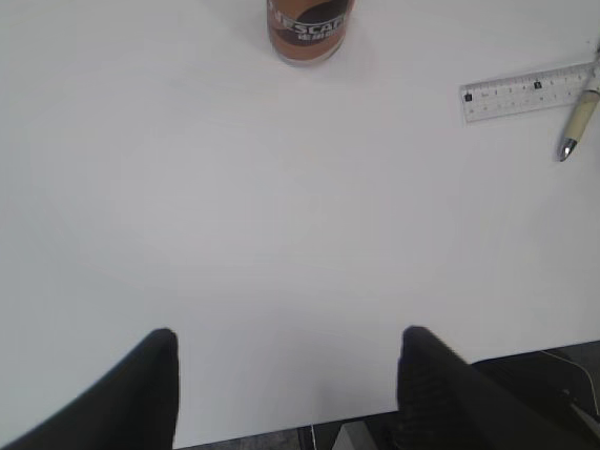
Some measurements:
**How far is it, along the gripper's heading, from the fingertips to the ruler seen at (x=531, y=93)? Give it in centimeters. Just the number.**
29.8

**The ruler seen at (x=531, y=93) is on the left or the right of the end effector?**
right

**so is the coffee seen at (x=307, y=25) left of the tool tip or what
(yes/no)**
No.

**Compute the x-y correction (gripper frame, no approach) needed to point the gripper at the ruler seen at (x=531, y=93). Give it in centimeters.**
right: 18.3 / up: 2.8

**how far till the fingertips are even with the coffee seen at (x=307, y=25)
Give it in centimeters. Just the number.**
24.8

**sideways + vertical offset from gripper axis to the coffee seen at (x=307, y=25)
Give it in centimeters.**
right: 1.4 / up: 7.5

